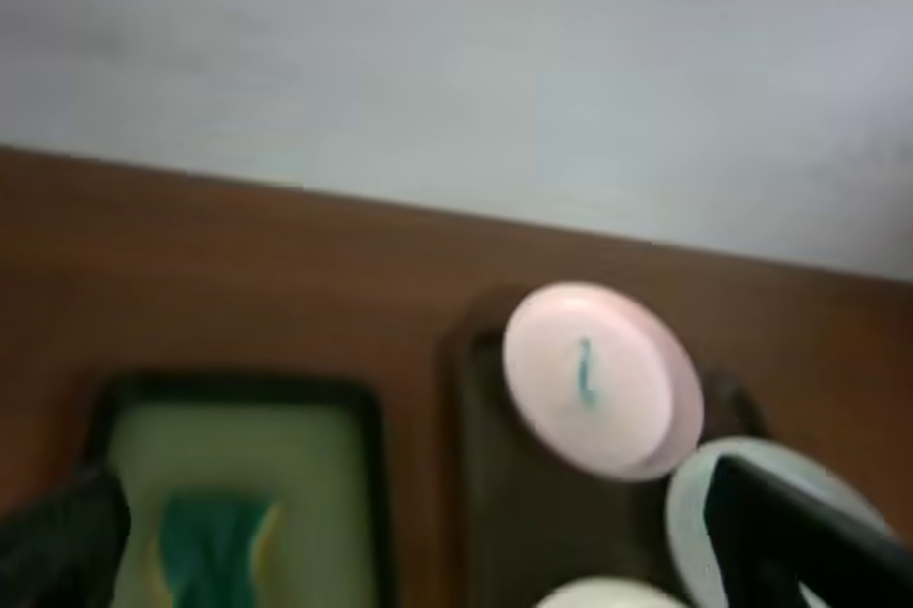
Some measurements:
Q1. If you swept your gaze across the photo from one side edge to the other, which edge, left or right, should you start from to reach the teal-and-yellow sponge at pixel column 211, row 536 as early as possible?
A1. left

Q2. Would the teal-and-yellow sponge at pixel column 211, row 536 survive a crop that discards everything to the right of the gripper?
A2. yes

